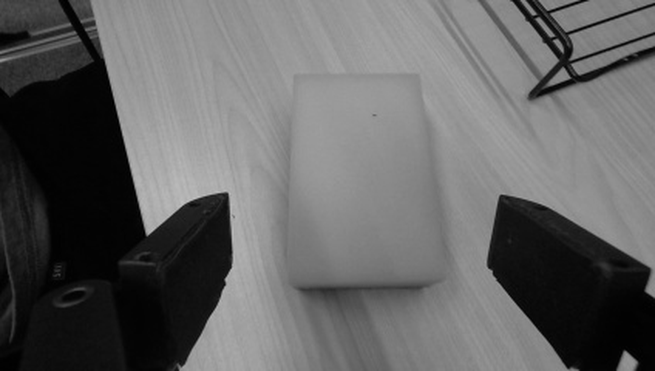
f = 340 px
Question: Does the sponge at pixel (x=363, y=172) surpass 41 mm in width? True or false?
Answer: true

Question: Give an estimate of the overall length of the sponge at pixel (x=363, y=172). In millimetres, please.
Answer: 108

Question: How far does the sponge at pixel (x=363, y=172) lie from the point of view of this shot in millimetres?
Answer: 160

